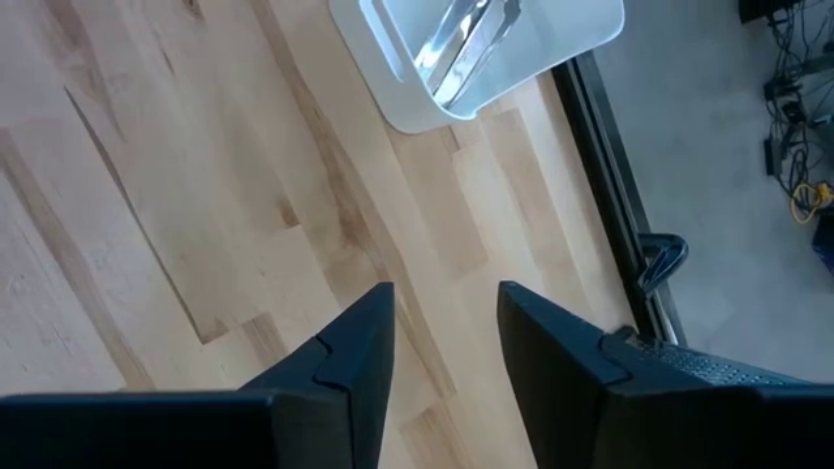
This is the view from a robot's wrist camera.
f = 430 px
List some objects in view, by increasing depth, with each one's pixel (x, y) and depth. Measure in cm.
- white plastic bin: [385, 38], 25.8 cm
- black cable bundle: [789, 128], 227.4 cm
- yellow cable: [824, 192], 243.7 cm

